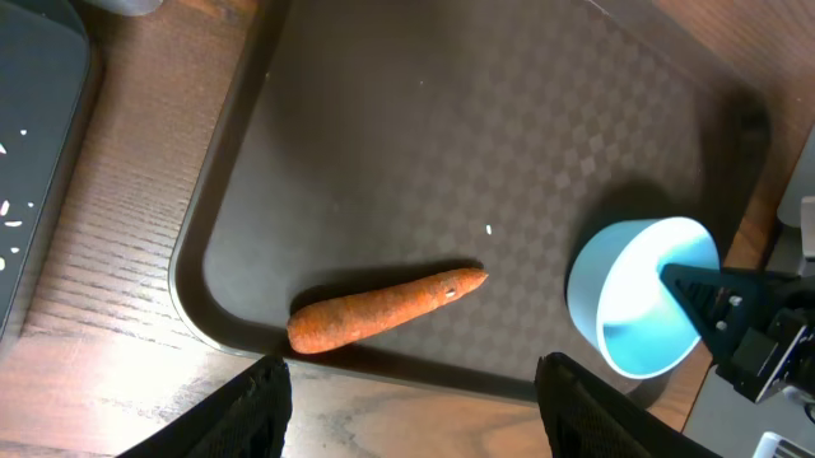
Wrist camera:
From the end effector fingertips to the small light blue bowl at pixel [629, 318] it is 30.9 centimetres.
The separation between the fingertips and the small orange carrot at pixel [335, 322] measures 14.3 centimetres.
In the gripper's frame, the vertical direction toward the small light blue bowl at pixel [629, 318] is down.
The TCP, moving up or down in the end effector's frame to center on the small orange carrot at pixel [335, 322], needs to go 7.6 centimetres down.
